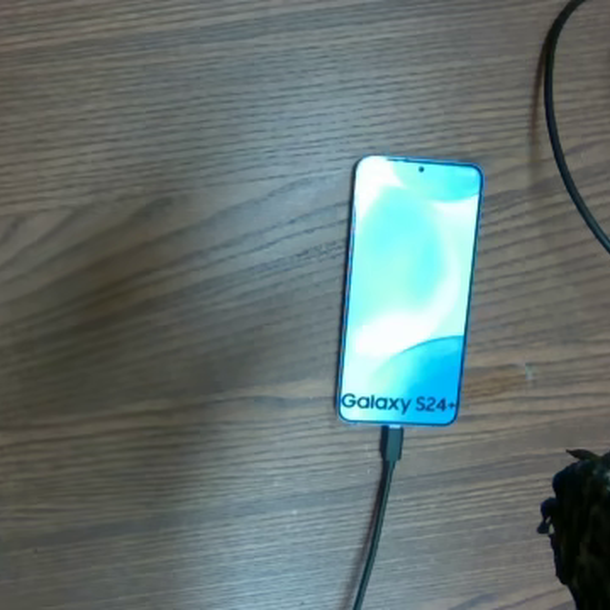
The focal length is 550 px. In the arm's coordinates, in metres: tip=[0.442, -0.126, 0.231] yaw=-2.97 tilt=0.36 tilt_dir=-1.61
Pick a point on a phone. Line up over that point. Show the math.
Phone: at (414, 231)
Spot straight below the gripper: (222, 323)
Error right in the picture ≈ 0.111 m
Error up in the picture ≈ 0.056 m
Picture right, in the arm's axes = (cos(yaw), sin(yaw)) = (cos(-2.97), sin(-2.97)) = (-0.985, -0.171)
Picture up, in the arm's axes = (-sin(yaw), cos(yaw)) = (0.171, -0.985)
Move = error right · picture right + error up · picture up = 0.111 · (-0.985, -0.171) + 0.056 · (0.171, -0.985) = (-0.100, -0.074) m
New position = tip + move = (0.442, -0.126) + (-0.100, -0.074) = (0.342, -0.200) m
Distance to move = √((-0.100)² + (-0.074)²) = 0.124 m
Lined up to begin with (within 0.02 m)? 0.124 ≥ 0.02, so no
